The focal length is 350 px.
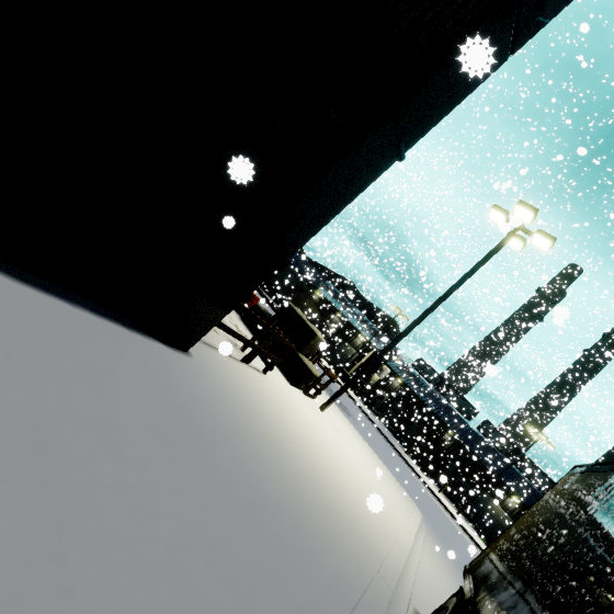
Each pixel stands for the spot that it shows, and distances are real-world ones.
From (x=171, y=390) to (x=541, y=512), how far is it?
6099 mm

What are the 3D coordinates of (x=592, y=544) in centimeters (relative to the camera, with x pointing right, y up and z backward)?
(272, -227, -336)

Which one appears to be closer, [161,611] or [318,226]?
[161,611]

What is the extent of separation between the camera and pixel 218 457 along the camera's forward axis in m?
4.12

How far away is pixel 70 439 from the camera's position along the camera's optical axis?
257 centimetres

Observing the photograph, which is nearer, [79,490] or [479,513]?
[79,490]

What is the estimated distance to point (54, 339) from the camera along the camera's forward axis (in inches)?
128

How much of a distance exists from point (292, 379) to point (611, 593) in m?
10.2

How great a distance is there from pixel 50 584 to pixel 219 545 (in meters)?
1.51

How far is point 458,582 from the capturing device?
37.4 ft

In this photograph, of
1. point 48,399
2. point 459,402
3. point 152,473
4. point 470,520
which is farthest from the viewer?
point 459,402

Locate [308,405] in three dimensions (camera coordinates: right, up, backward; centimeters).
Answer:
(5, -321, -1141)

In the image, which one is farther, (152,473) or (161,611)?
(152,473)

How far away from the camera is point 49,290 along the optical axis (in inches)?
151

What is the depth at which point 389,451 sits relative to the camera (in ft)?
84.6

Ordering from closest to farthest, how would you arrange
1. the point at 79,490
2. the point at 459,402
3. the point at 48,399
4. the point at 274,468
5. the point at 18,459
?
the point at 18,459 < the point at 79,490 < the point at 48,399 < the point at 274,468 < the point at 459,402

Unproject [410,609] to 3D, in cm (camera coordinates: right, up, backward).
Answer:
(186, -544, -630)

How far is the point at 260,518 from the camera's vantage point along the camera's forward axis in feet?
12.8

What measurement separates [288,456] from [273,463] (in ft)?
2.86

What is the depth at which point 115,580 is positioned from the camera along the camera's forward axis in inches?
80.9

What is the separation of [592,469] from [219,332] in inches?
320

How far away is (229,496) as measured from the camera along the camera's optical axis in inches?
146

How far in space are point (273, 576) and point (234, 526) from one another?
584 millimetres
